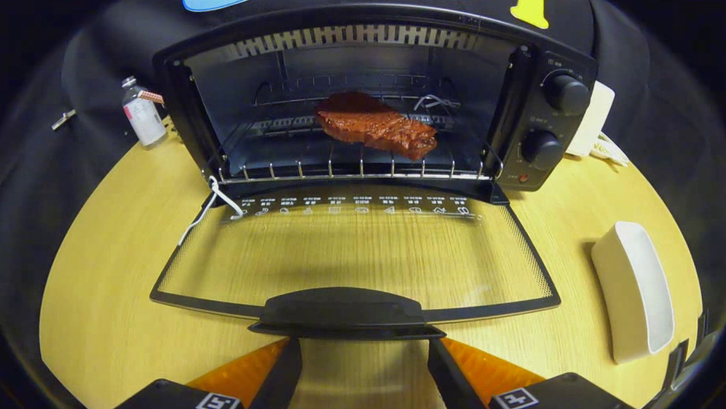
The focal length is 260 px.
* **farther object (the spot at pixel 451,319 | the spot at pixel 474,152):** the spot at pixel 474,152
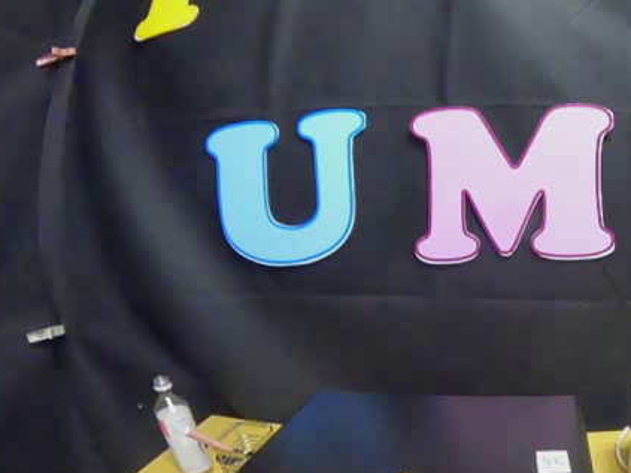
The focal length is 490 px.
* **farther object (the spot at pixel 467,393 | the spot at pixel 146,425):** the spot at pixel 146,425
